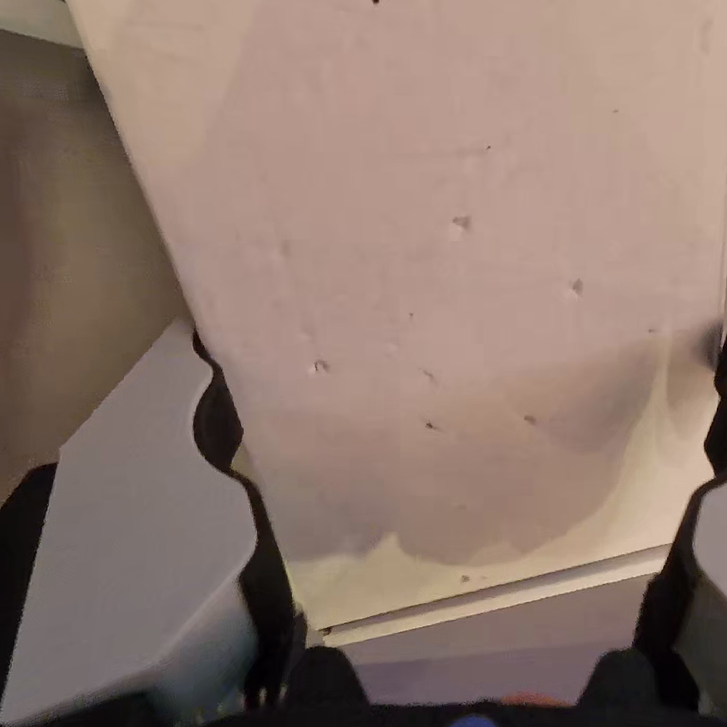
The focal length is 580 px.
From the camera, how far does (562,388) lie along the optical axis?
117mm

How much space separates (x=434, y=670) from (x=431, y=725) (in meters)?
0.21

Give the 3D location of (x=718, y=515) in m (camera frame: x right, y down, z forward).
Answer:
(0.047, 0.020, 0.069)

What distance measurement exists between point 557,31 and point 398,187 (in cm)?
3.6

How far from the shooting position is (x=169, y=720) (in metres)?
0.07

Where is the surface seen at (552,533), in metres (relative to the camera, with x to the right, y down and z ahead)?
(0.046, 0.041, 0.135)

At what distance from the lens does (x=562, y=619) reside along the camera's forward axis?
22.7 cm

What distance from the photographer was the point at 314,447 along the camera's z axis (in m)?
0.12

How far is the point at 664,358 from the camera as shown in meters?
0.11

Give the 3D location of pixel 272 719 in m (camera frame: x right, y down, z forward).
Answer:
(-0.007, 0.031, 0.055)

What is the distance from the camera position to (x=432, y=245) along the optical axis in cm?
10.5

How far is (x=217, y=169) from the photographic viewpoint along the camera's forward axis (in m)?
0.10

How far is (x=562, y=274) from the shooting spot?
10.7cm

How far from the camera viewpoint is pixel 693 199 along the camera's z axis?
0.327 feet
